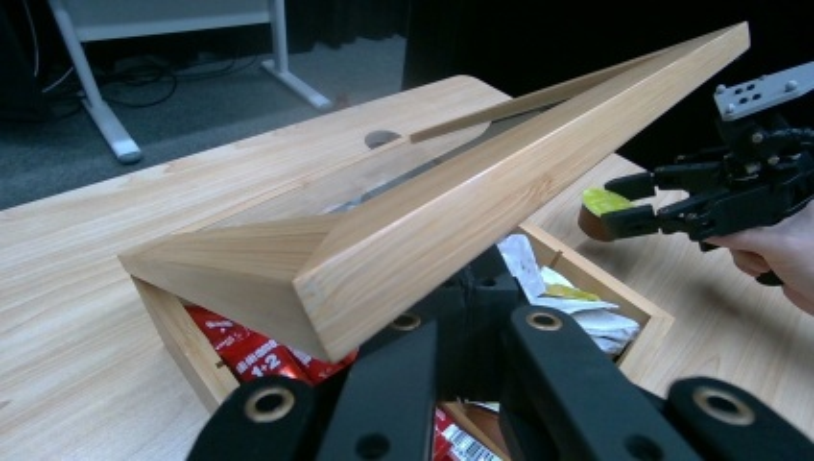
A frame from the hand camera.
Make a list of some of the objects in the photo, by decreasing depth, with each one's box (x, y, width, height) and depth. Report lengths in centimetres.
- red snack packet: [288, 348, 67, 36], 20.4 cm
- wooden box: [132, 223, 540, 188], 20.2 cm
- red snack packet: [186, 305, 127, 79], 20.1 cm

